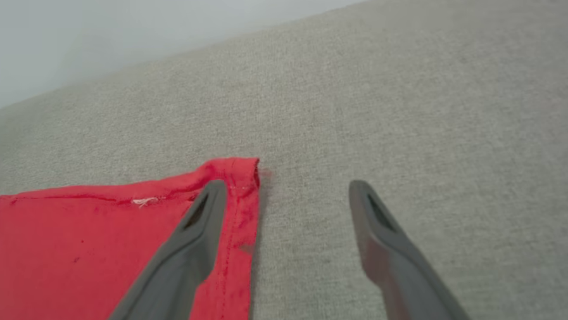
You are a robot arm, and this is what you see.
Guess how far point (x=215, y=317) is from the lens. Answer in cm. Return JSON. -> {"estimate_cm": 14.3}
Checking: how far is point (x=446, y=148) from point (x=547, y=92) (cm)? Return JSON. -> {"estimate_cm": 7.8}
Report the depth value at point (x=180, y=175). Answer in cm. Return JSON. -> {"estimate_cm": 19.7}
